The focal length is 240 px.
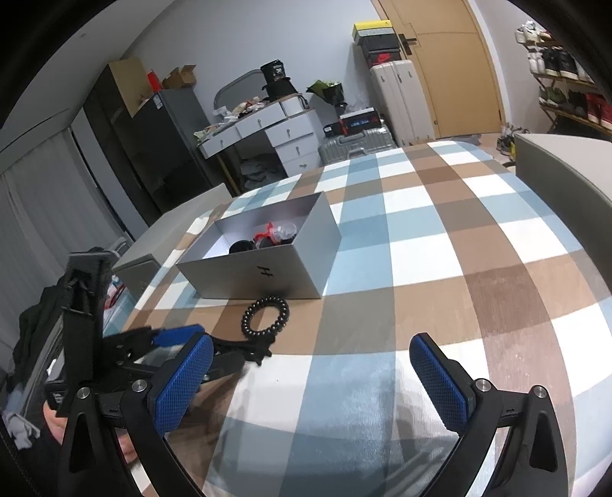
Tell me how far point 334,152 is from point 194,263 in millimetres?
1332

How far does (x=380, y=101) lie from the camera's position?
135.2 centimetres

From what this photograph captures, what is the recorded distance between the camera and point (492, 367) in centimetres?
10.8

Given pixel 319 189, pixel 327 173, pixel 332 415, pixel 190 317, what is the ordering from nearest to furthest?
pixel 332 415 < pixel 190 317 < pixel 319 189 < pixel 327 173

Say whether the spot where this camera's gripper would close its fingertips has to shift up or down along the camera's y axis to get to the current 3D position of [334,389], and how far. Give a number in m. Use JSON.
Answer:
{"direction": "down", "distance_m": 0.049}

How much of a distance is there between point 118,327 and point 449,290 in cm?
103.6

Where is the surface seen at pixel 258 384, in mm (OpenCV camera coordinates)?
(-44, 96, 170)

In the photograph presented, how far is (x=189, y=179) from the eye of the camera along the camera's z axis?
1.875 meters

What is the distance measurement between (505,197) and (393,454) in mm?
301

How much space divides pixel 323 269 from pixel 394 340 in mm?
99

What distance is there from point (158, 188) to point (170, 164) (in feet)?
1.347

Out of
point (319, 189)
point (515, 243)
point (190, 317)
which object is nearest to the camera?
point (515, 243)

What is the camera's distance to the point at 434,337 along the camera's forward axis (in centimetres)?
14.5

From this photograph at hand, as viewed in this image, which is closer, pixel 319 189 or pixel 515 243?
pixel 515 243

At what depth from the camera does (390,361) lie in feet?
0.482

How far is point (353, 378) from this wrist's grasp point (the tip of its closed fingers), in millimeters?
52

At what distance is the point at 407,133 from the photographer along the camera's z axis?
4.316ft

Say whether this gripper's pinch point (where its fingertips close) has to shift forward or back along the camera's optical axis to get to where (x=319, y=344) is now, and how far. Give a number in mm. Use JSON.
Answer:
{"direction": "forward", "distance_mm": 51}

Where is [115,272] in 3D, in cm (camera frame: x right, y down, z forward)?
(-72.3, 2.5, 64.3)

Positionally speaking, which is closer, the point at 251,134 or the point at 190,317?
the point at 190,317

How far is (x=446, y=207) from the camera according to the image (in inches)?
9.80

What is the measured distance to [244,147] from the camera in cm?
204.1

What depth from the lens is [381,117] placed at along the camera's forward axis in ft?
4.740

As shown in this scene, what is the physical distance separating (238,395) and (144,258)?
1.634 ft

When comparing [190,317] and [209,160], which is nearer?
[190,317]

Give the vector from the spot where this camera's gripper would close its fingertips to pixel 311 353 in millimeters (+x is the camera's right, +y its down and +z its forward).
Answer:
(-2, 32, 47)

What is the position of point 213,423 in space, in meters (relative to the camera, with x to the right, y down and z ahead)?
(-0.082, 0.130, 0.151)
